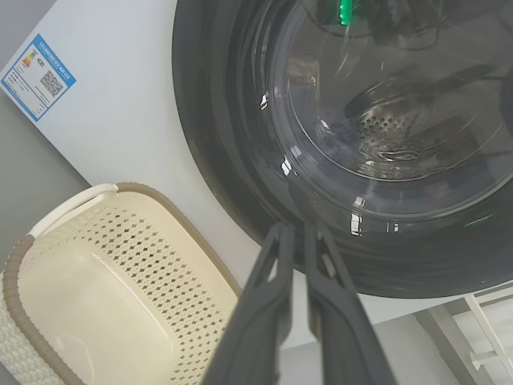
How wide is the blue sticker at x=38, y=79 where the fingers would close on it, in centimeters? 7.2 centimeters
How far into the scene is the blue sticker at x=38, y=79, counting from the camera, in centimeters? 45.6 centimeters
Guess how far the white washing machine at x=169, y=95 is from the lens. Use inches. 17.1 inches
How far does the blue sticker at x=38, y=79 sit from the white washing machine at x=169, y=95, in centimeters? 18.9 centimeters
